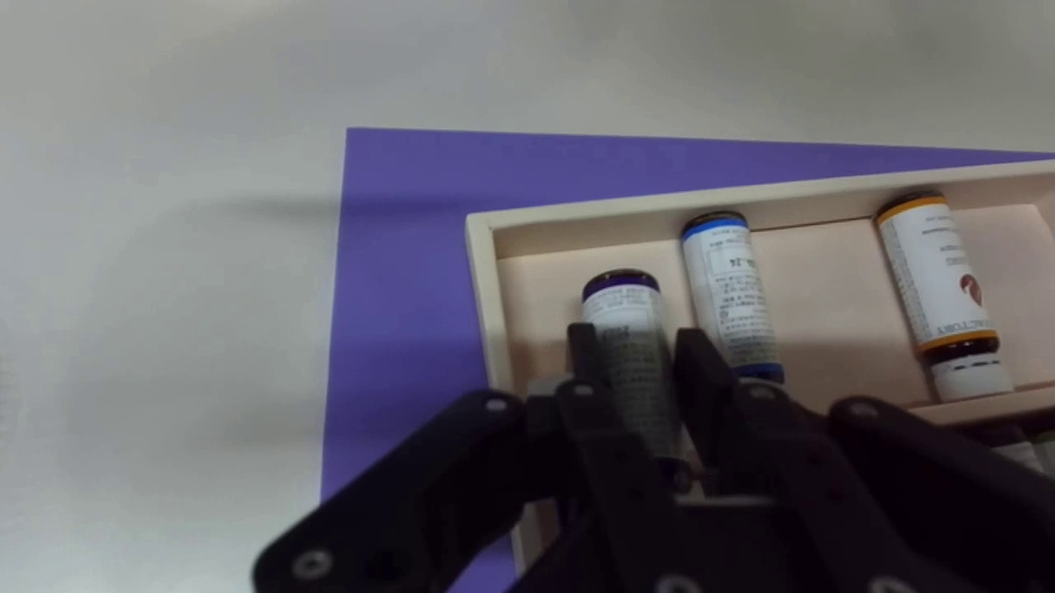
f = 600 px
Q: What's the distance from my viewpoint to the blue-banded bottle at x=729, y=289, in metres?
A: 0.203 metres or so.
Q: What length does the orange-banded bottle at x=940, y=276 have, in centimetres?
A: That's around 7.7 centimetres.
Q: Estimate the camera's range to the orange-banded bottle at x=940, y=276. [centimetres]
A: 21.8 centimetres or so.
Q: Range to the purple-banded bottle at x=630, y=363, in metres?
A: 0.171 metres.
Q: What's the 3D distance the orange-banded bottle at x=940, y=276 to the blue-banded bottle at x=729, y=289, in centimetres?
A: Just about 8.3 centimetres.
